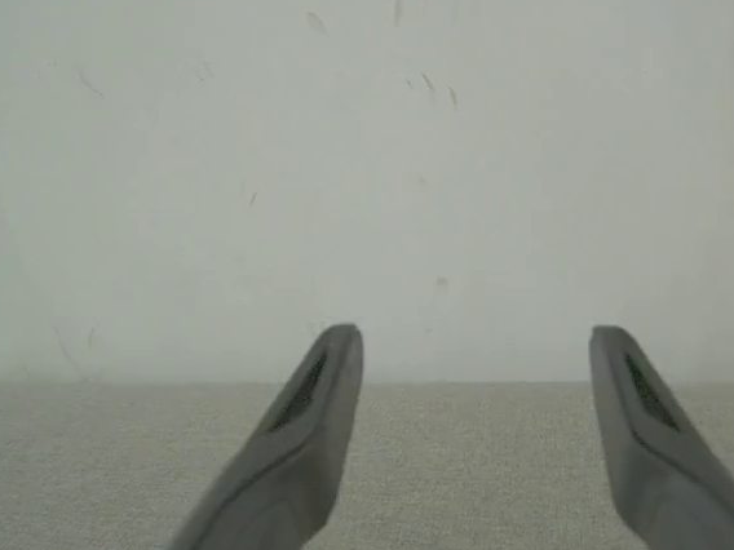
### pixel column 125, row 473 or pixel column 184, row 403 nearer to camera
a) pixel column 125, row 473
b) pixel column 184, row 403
a

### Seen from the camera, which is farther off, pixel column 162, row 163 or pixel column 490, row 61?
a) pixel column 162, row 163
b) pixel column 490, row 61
a

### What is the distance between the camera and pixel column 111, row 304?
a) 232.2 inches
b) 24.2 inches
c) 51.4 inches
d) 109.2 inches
b

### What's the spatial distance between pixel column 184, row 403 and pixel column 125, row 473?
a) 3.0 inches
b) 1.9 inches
a

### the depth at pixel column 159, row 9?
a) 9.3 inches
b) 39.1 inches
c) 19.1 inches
c

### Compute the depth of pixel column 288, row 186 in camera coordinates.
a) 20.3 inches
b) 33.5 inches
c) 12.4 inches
a

